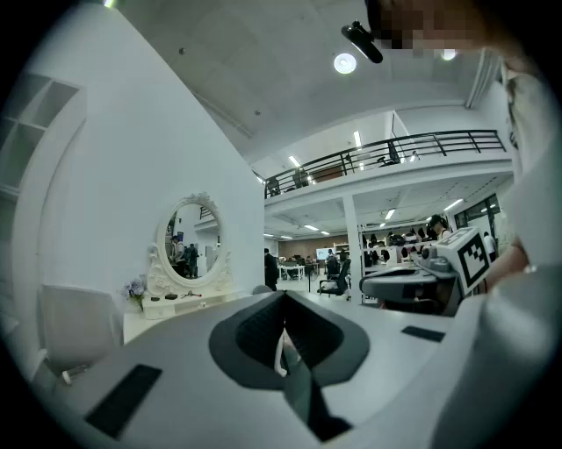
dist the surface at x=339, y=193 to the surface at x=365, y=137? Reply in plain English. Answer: Taking depth into account, the surface at x=339, y=193 and the surface at x=365, y=137 are 3.41 m apart.
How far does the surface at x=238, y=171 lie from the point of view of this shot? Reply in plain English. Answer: The depth of the surface at x=238, y=171 is 1.39 m.
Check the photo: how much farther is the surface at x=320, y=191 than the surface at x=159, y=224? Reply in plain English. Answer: Measured from the camera, the surface at x=320, y=191 sits behind the surface at x=159, y=224 by 2.54 m.
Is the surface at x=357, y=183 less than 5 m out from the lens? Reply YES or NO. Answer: YES.
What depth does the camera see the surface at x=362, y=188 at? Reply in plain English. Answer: The surface at x=362, y=188 lies at roughly 2.59 m from the camera.
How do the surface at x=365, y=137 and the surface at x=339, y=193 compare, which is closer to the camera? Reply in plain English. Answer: Looking at the surface at x=365, y=137 and the surface at x=339, y=193, what sits nearer the lens is the surface at x=339, y=193.
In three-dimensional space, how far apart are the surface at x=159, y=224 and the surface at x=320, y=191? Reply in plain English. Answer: The distance of the surface at x=159, y=224 from the surface at x=320, y=191 is about 3.21 m.
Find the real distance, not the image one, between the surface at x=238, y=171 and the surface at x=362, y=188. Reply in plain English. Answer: Taking depth into account, the surface at x=238, y=171 and the surface at x=362, y=188 are 2.55 m apart.
